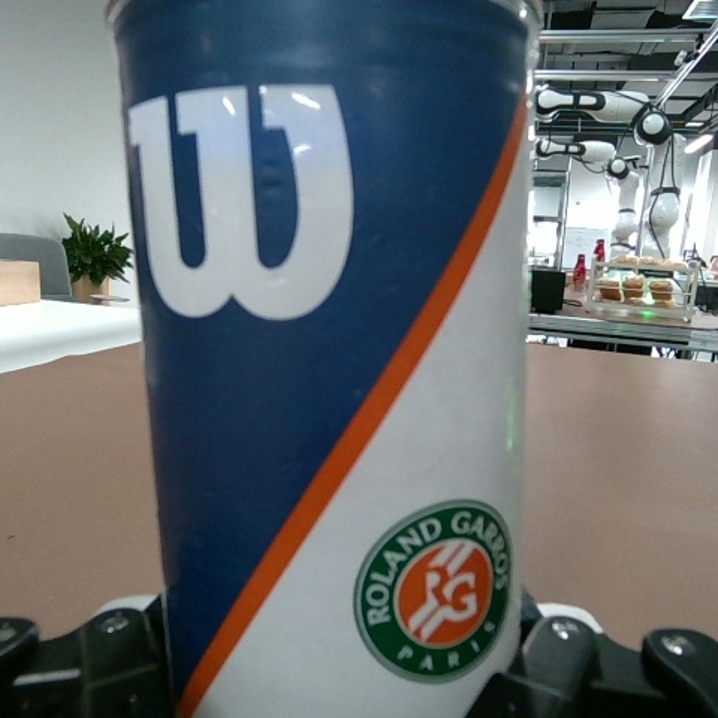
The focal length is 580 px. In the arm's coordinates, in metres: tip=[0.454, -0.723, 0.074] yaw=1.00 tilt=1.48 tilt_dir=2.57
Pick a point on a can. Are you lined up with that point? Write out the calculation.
Can: pixel (326, 150)
Spot straight below the gripper: below the image
Gap right in the image ≈ -0.003 m
Gap up in the image ≈ -0.080 m (as if seen from straight overhead; perspective puts the point's pixel above the landing spot)
Image right, in the arm's axes = (cos(yaw), sin(yaw)) = (cos(1.00), sin(1.00)) = (0.540, 0.841)
Image up, in the arm's axes = (-sin(yaw), cos(yaw)) = (-0.841, 0.540)
Move = gap right × image right + gap up × image up = -0.003 × (0.540, 0.841) + (-0.080) × (-0.841, 0.540) = (0.066, -0.046) m
Target = tip + move = (0.454, -0.723) + (0.066, -0.046) = (0.520, -0.769) m
Distance to move = √(0.066² + (-0.046)²) = 0.080 m
Lined up (within 0.02 m)? 0.080 ≥ 0.02, so no
